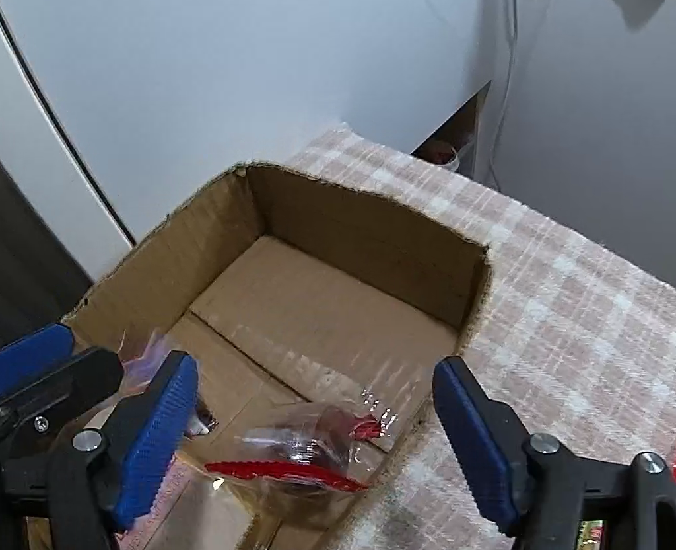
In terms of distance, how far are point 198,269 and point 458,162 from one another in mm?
558

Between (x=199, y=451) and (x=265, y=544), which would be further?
(x=199, y=451)

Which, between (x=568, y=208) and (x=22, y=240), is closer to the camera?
(x=22, y=240)

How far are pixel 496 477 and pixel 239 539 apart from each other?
0.360ft

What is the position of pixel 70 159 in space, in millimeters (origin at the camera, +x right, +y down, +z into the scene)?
(-157, -67, 195)

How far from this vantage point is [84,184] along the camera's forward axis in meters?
0.21

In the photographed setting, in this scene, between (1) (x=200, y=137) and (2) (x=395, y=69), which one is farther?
(2) (x=395, y=69)

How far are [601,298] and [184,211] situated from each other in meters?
0.26

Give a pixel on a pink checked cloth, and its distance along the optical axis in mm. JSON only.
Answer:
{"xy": [606, 313], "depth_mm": 207}

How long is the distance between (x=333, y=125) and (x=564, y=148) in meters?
0.47

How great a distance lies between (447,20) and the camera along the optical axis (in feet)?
1.44

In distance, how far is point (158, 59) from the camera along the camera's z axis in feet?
0.70

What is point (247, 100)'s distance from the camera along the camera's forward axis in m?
0.29

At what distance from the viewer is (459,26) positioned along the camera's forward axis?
0.47 m

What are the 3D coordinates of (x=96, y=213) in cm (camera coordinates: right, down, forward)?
(-15.4, -3.8, 22.6)

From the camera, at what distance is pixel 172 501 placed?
138 millimetres

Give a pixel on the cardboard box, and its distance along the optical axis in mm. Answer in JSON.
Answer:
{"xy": [362, 260], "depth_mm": 235}

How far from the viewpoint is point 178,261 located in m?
0.23

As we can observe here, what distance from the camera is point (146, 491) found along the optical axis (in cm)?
7.0

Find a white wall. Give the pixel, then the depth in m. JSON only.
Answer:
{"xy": [243, 2], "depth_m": 0.236}
